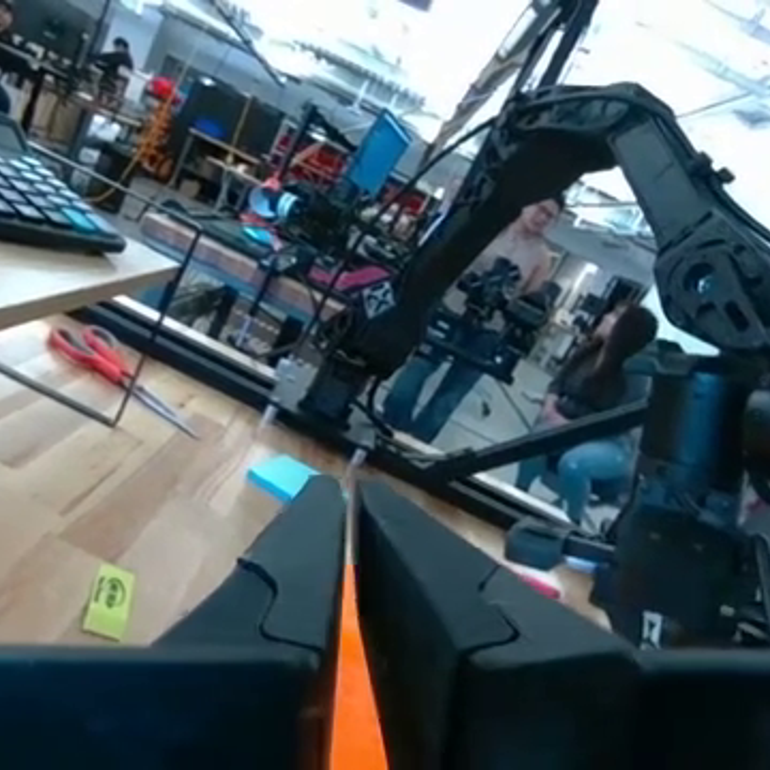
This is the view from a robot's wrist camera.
fingertips to the small yellow-green eraser, full move in tool frame pls
A rough figure will do.
=> 11 centimetres left, then 17 centimetres down, then 22 centimetres forward
